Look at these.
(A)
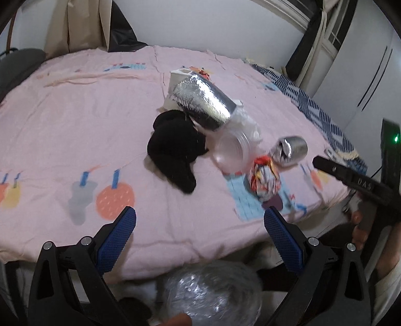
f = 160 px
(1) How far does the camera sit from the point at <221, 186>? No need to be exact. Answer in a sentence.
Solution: In this image, the depth of the point at <221, 186> is roughly 21 cm.
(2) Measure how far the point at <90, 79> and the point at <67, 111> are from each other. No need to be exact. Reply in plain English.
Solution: Straight-line distance, the point at <90, 79> to the point at <67, 111>: 16 cm.
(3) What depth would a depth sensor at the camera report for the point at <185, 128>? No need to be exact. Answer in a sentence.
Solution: The point at <185, 128> is at a depth of 18 cm.
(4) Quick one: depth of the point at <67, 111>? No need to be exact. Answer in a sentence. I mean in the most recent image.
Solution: The point at <67, 111> appears at a camera distance of 22 cm.
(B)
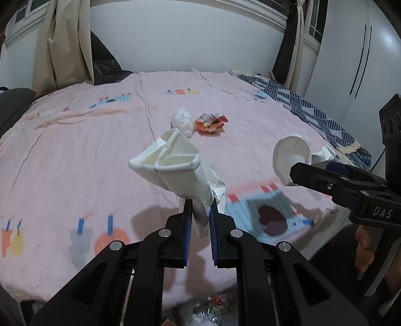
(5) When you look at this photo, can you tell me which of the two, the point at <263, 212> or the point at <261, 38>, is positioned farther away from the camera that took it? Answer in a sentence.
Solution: Comparing the point at <261, 38> and the point at <263, 212>, the more distant object is the point at <261, 38>.
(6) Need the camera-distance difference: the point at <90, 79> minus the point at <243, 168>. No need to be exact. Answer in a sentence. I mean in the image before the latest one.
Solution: With the point at <243, 168> set to zero depth, the point at <90, 79> sits at 10 cm.
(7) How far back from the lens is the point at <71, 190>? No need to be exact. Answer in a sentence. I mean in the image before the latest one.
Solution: The point at <71, 190> has a depth from the camera of 14 cm.
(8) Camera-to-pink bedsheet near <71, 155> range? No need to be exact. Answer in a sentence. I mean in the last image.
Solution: The picture puts the pink bedsheet near <71, 155> at a depth of 23 cm.
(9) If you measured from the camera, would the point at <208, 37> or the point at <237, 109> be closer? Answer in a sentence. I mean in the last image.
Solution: Checking the point at <208, 37> against the point at <237, 109>, the one with less depth is the point at <237, 109>.
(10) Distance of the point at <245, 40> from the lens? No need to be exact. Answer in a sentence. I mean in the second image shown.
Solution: Seen from the camera, the point at <245, 40> lies at a depth of 81 cm.
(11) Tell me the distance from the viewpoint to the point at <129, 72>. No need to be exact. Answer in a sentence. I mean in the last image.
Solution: The point at <129, 72> lies at roughly 70 cm from the camera.
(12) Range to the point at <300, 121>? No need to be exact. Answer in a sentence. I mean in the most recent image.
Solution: The range from the camera to the point at <300, 121> is 50 cm.
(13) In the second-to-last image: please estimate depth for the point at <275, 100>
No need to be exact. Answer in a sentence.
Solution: From where the picture was taken, the point at <275, 100> is about 50 cm away.
